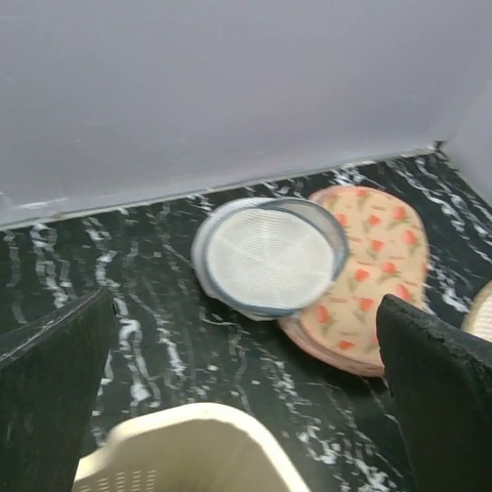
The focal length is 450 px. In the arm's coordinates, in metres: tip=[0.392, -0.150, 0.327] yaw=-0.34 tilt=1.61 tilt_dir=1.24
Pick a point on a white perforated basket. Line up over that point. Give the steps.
White perforated basket: at (191, 448)
Where the gripper would land: (176, 477)
Offset right in the image ~ 0.004 m
Offset up in the image ~ 0.007 m
Image right, in the arm's axes = (cos(yaw), sin(yaw)) = (cos(-0.34), sin(-0.34)) = (0.943, -0.333)
Image up, in the arm's axes = (-sin(yaw), cos(yaw)) = (0.333, 0.943)
Move = offset right * image right + offset up * image up = 0.004 * (0.943, -0.333) + 0.007 * (0.333, 0.943) = (0.006, 0.005) m
Target = tip + move = (0.392, -0.150) + (0.006, 0.005) = (0.398, -0.145) m
Length of the move = sqrt(0.006**2 + 0.005**2) = 0.008 m
Lined up to begin with (within 0.02 m)? 0.008 < 0.02, so yes
